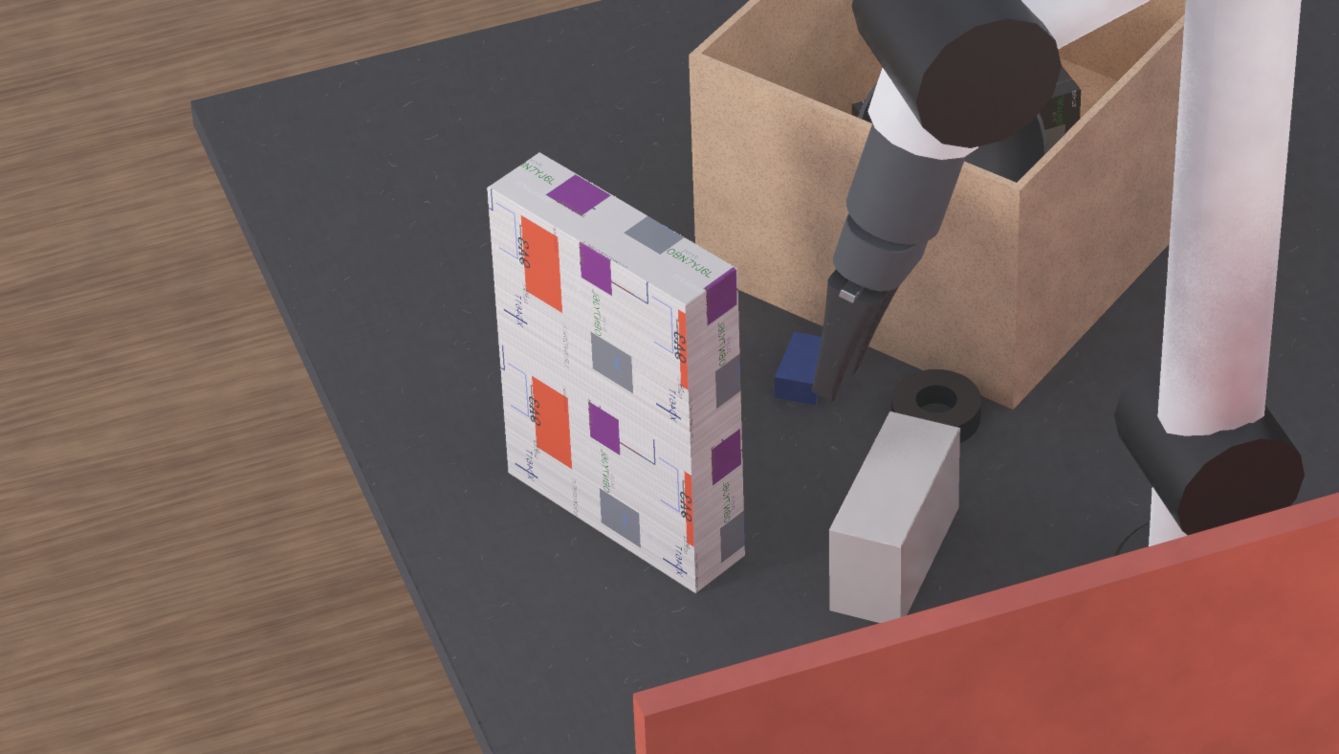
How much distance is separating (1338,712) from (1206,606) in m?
0.17

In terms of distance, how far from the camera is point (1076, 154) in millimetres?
3345

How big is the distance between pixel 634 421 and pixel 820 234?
0.30 meters

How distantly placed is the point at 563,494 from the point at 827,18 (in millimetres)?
486

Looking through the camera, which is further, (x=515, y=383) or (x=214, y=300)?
(x=214, y=300)

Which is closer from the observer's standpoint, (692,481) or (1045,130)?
(692,481)

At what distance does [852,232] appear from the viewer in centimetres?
287.1

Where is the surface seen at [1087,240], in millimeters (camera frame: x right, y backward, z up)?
(324, -3427, 106)

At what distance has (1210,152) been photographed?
2.94m

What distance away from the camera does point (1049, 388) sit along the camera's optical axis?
11.307 ft

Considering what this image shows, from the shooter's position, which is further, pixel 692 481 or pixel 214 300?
pixel 214 300

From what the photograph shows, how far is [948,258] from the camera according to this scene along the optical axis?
3.37 metres

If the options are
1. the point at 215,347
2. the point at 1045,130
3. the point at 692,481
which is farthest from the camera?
the point at 215,347

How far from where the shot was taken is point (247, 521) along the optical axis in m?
4.47

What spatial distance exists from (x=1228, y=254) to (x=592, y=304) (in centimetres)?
47.6

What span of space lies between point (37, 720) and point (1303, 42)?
1401mm

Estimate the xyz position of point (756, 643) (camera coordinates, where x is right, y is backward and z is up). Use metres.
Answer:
(0.064, -3.249, -0.196)

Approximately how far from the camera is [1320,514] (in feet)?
8.94

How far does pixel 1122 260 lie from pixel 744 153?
1.037 feet

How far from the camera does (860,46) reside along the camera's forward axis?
3.64 m

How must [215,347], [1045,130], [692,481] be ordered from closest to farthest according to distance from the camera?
[692,481] → [1045,130] → [215,347]

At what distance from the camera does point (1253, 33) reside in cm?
286.5

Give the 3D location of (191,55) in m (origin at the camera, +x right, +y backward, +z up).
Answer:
(-0.545, -5.045, 0.366)
